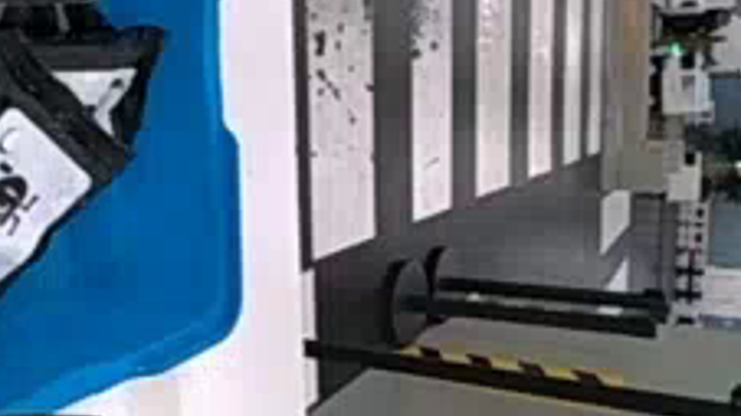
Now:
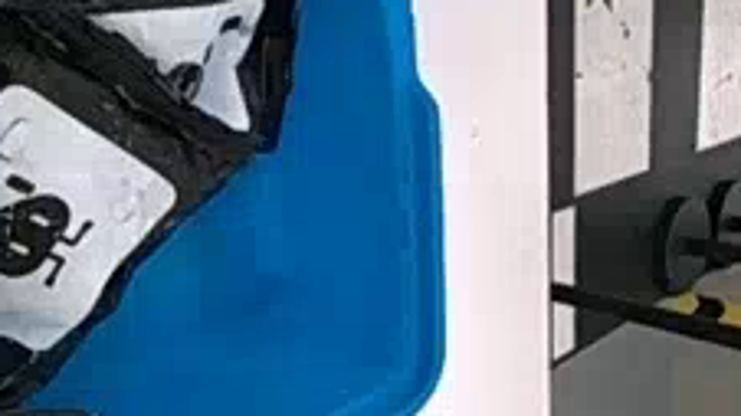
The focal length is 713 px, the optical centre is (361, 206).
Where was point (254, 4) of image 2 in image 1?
[129, 73]
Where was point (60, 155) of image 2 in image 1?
[29, 152]
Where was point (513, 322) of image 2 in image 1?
[277, 313]
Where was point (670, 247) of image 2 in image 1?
[395, 304]
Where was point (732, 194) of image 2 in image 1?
[444, 258]
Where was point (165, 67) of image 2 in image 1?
[83, 104]
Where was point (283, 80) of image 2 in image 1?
[135, 122]
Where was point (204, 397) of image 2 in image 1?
[86, 331]
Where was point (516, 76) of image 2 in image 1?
[275, 136]
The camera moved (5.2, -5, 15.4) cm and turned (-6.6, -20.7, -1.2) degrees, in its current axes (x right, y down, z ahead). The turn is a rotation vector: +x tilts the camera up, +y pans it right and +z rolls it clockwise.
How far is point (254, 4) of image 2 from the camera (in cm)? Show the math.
In image 1: (129, 73)
Lens distortion: small
Corrected for the turn = (129, 73) rotated by (6.6, 20.7, 1.2) degrees = (396, -8)
Shift in x = 396 - 254 = 142 px
Pixels from centre = 396 - 361 = 35 px
Depth = (focal length * move right - pixels from centre * move ahead) / shift = (713 * 5.2 - 35 * 15.4) / 142 = (3707.6 - 539) / 142 = 3168.6 / 142 = 22.3 cm
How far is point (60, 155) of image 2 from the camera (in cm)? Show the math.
In image 1: (29, 152)
Lens distortion: small
Corrected for the turn = (29, 152) rotated by (6.6, 20.7, 1.2) degrees = (307, 72)
Shift in x = 307 - 60 = 247 px
Pixels from centre = 307 - 361 = -54 px
Depth = (focal length * move right - pixels from centre * move ahead) / shift = (713 * 5.2 - (-54) * 15.4) / 247 = (3707.6 - (-831.6)) / 247 = 4539.2 / 247 = 18.4 cm
